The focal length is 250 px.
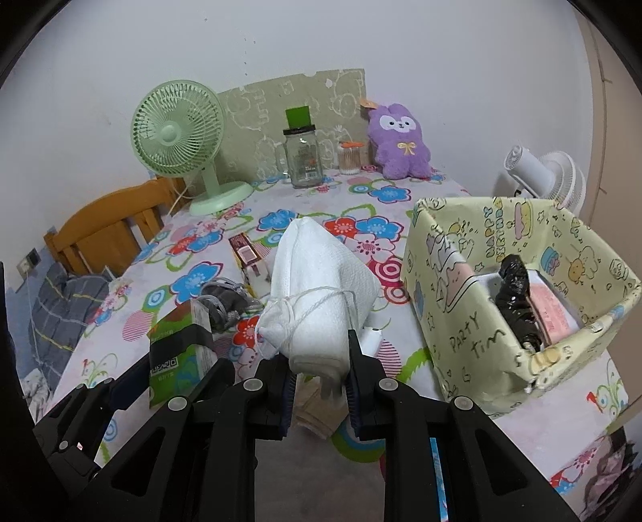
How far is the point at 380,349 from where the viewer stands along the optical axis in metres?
0.196

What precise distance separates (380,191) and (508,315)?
0.358 metres

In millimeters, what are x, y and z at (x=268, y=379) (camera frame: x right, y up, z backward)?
(-18, -37, -82)

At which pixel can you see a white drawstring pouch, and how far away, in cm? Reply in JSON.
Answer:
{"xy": [321, 293], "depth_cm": 10.5}

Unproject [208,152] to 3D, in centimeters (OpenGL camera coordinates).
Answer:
(-22.2, 24.7, -41.8)

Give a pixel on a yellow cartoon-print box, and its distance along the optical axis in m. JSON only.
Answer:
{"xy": [474, 305], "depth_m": 0.102}

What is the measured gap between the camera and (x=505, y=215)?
180 mm

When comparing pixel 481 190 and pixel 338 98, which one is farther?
pixel 481 190

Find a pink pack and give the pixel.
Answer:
[556, 313]

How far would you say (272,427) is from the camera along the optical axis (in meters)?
0.064

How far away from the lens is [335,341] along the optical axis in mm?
91

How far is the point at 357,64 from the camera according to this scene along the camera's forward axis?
17.73 inches

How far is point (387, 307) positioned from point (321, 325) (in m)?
0.150

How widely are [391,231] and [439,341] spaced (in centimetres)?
21.5

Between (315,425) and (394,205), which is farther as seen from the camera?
(394,205)

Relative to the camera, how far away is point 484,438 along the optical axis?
4.8cm

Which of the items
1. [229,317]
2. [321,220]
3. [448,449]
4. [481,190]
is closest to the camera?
[448,449]

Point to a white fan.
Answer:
[542, 172]

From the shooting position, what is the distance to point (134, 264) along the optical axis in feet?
1.286

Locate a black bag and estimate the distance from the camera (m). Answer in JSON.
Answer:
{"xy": [516, 297], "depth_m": 0.161}

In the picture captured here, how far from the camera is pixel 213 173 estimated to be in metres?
0.519

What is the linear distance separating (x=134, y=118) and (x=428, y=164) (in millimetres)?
655
